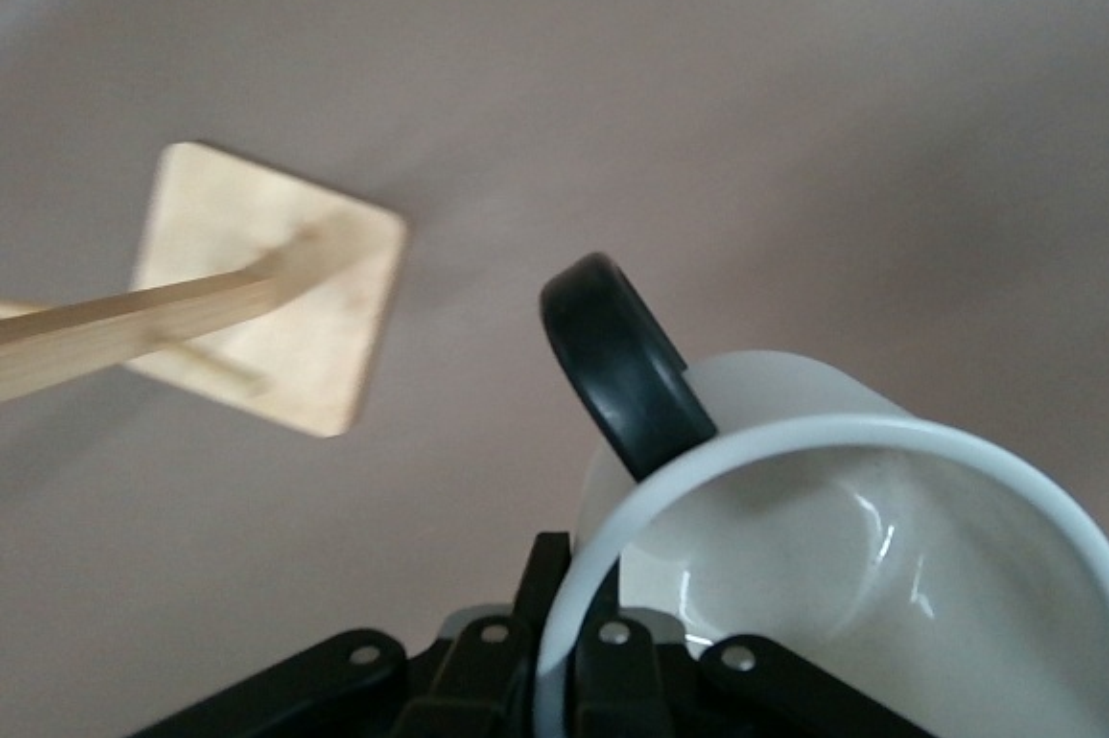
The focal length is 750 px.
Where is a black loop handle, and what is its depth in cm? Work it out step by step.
Pixel: (620, 361)
Opposite edges: (564, 272), (678, 454)
Size in pixels = sqrt((678 - 564)**2 + (454 - 272)**2) = 215 px
Actual size ~ 3.6 cm
Depth = focal length * actual size / size in pixels = 750 * 3.6 / 215 = 12.6 cm
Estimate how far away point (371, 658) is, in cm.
10.9
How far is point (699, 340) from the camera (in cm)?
49.0
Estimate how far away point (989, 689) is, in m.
0.160
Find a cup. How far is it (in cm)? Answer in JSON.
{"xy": [764, 499], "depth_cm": 19.2}
